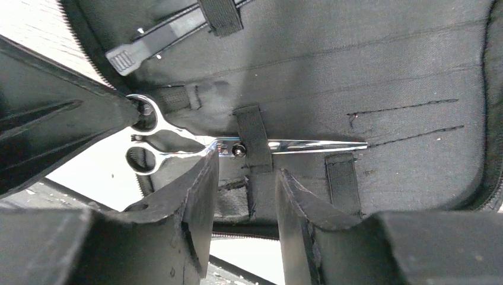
Must the end effector translate rightward to align with the scissors near (229, 145)? -> no
Guess how far the scissors near (229, 145) is from the lens. No need to be exact. -> 17 centimeters
